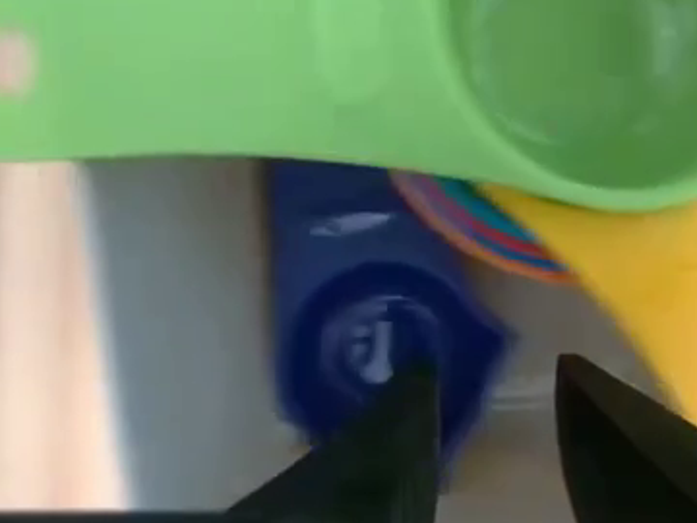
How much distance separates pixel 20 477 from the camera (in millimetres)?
205

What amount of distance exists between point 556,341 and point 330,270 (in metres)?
0.078

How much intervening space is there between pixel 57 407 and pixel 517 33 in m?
0.171

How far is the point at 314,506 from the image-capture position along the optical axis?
5.9cm

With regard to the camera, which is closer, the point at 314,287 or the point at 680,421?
the point at 680,421

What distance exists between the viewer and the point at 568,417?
91 millimetres

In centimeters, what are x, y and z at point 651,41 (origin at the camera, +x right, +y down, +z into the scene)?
(5.5, -4.0, 10.8)

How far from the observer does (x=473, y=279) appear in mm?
193

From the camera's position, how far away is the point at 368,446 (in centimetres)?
7.1

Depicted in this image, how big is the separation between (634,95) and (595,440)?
0.214 ft

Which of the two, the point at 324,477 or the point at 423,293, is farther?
the point at 423,293

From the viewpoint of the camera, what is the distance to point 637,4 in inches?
4.27

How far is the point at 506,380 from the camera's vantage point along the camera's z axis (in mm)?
201

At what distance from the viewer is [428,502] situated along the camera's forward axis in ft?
0.271

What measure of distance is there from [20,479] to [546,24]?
0.197 m

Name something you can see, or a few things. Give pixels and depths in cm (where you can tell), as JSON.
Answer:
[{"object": "green cup", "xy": [624, 45], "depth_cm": 10.9}, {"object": "basket", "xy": [179, 307]}, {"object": "dark blue cup", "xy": [372, 336]}]

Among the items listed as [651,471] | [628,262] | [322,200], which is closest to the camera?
[651,471]

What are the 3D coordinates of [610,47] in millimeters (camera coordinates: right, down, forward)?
(48, -39, 110)
